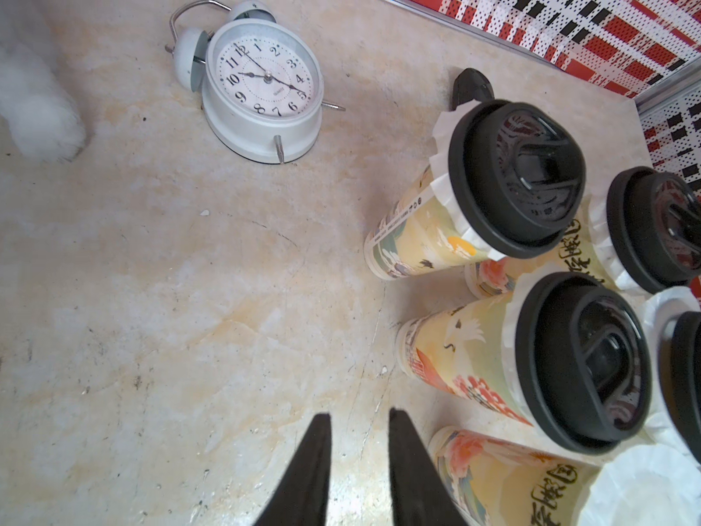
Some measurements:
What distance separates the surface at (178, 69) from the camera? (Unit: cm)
25.5 centimeters
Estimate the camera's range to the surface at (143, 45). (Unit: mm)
287 millimeters
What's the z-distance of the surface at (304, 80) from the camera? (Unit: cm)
28.8 centimeters
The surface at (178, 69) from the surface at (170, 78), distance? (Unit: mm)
45 millimeters
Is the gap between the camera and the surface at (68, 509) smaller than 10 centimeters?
No
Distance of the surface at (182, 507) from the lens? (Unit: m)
0.225 meters
